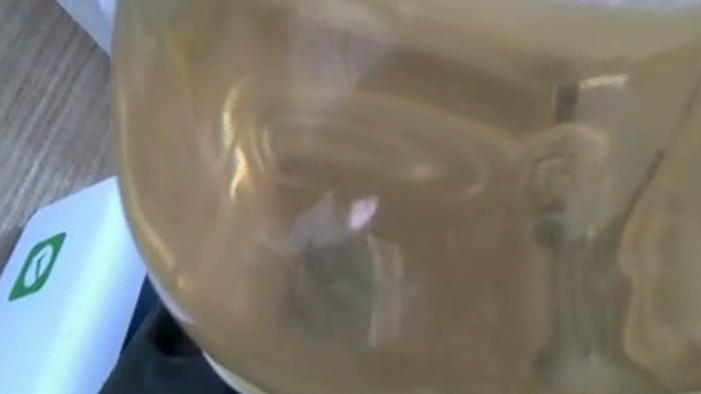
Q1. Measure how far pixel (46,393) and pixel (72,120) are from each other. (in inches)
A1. 4 in

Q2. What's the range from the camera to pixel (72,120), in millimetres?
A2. 212 mm

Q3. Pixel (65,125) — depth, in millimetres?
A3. 209 mm

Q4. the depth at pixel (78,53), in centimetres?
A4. 22 cm

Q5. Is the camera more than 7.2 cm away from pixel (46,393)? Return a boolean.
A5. true

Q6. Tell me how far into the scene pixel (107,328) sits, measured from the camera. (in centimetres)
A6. 14 cm

